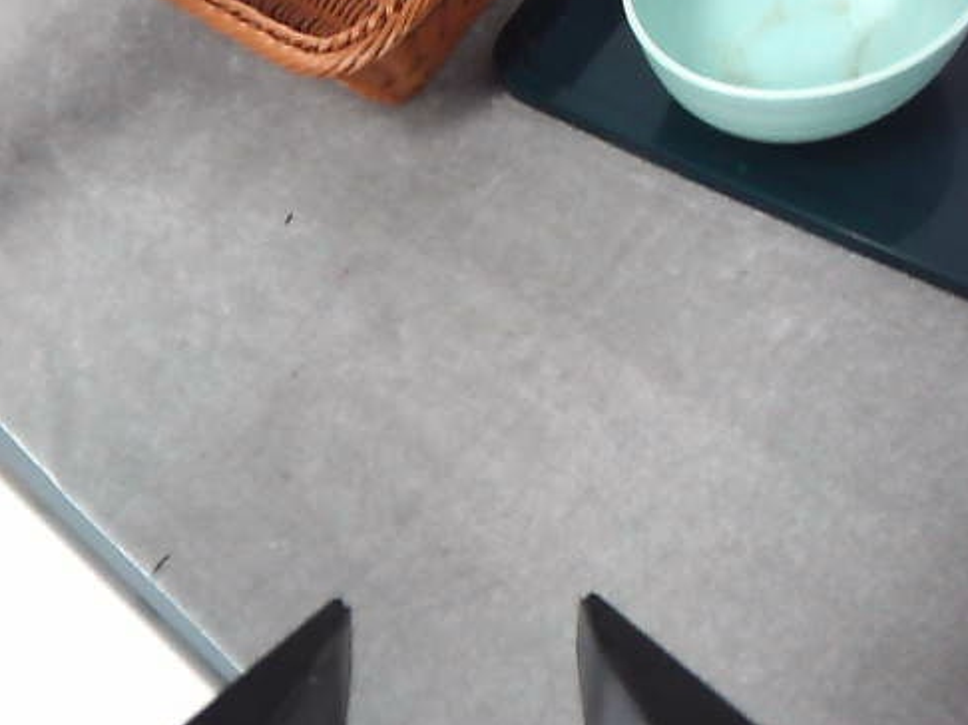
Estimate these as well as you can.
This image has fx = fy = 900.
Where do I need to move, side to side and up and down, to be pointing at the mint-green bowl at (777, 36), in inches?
Right: 5 in / up: 3 in

